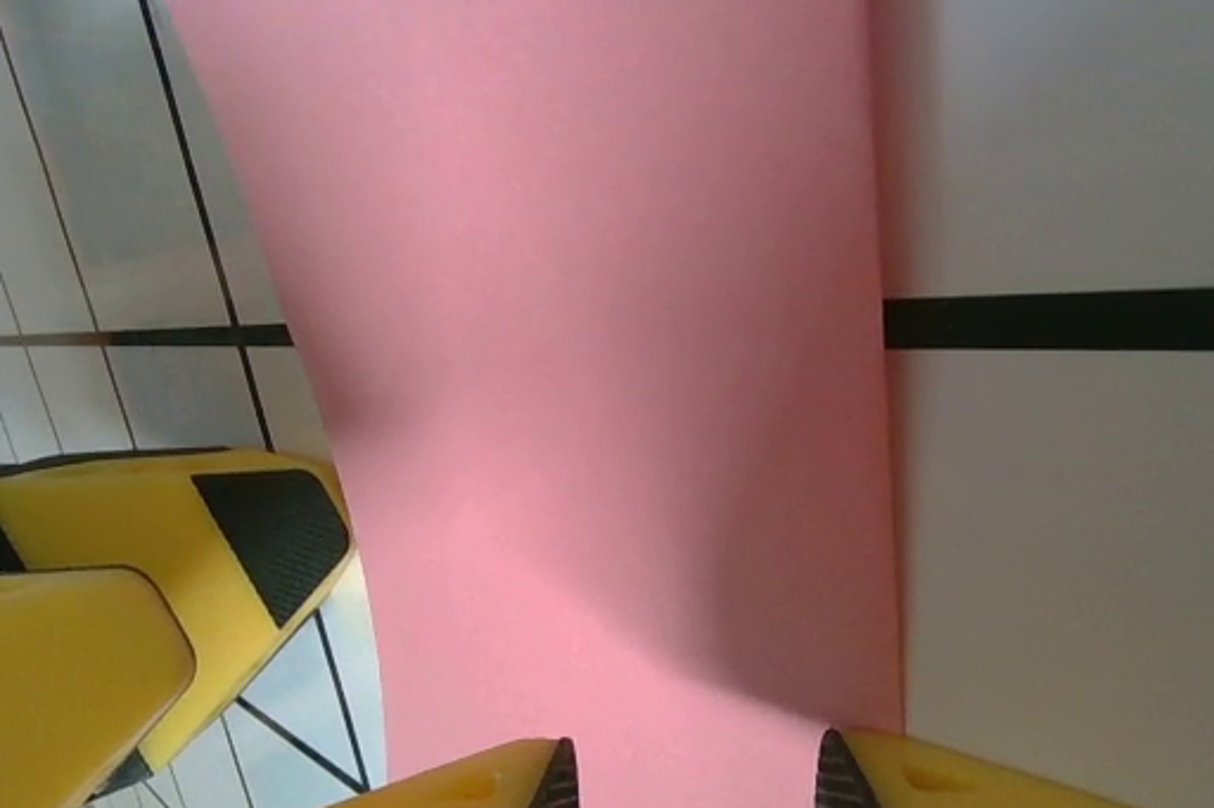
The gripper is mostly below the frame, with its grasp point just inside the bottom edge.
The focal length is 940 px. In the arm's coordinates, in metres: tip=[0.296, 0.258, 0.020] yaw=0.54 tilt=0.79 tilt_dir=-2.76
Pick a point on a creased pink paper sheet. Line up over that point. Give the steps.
Creased pink paper sheet: at (544, 105)
Going straight down, the gripper lands at: (758, 742)
Gap right in the image ~ -0.028 m
Gap up in the image ~ 0.064 m
Image right, in the arm's axes = (cos(yaw), sin(yaw)) = (cos(0.54), sin(0.54)) = (0.858, 0.514)
Image up, in the arm's axes = (-sin(yaw), cos(yaw)) = (-0.514, 0.858)
Move = gap right * image right + gap up * image up = -0.028 * (0.858, 0.514) + 0.064 * (-0.514, 0.858) = (-0.057, 0.041) m
Goal = tip + move = (0.296, 0.258) + (-0.057, 0.041) = (0.239, 0.299) m
Distance to move = sqrt((-0.057)**2 + 0.041**2) = 0.070 m
Lined up already (within 0.02 m)? 0.070 >= 0.02, so no
